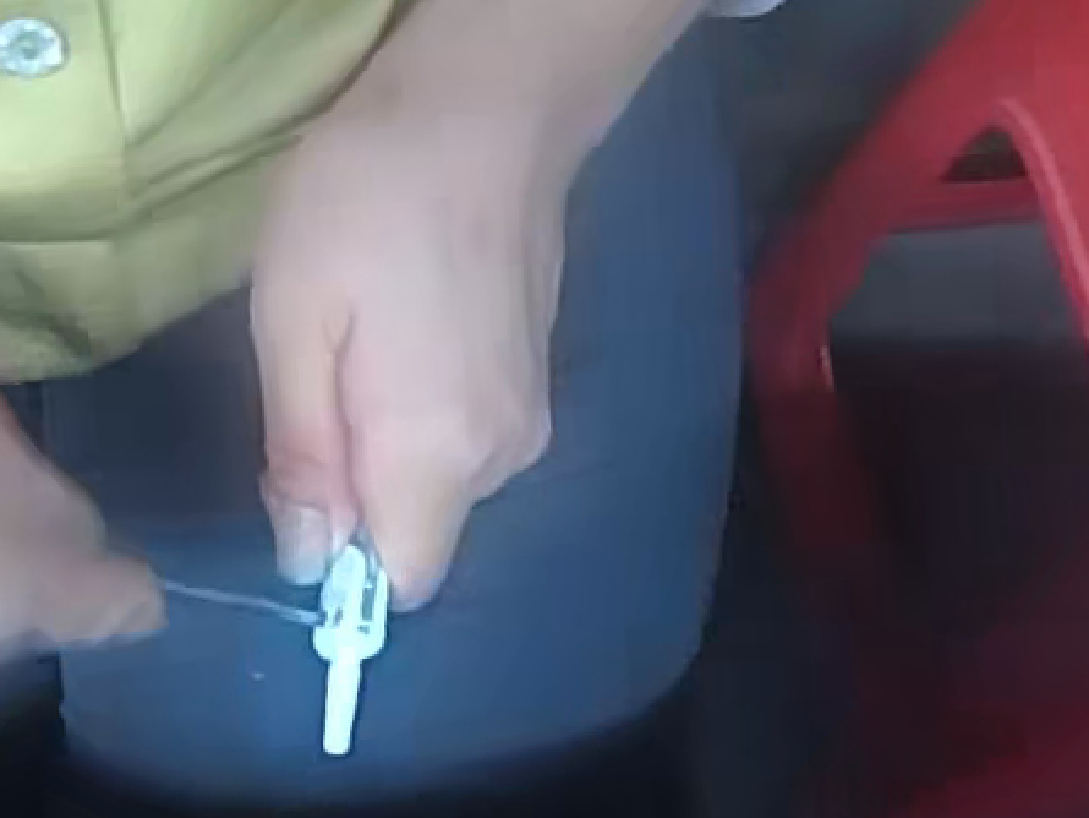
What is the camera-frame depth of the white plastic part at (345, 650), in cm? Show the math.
Edge pixels: (365, 547), (326, 755)
Actual size parallel to the image plane ~ 4.5 cm
Size in the image = sqrt((365 - 326)**2 + (755 - 547)**2) = 212 px
Focal length ~ 1390 px
Depth = focal length * actual size / size in the image = 1390 * 4.5 / 212 = 29.5 cm
